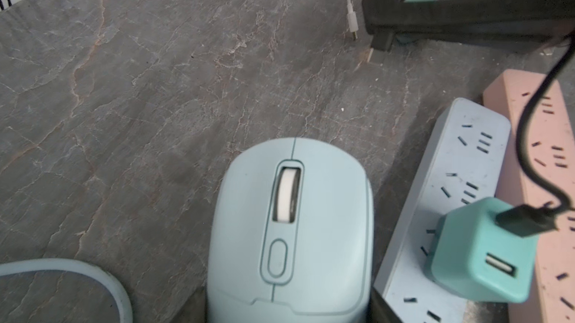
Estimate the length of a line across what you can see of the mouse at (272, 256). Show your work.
Real span ≈ 5.3 cm
Edges: (209, 254), (371, 261)
Apparent span = √((371 − 209)² + (261 − 254)²) = 162 px
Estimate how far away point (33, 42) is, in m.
0.26
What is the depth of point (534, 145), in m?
0.18
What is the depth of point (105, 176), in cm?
20.4
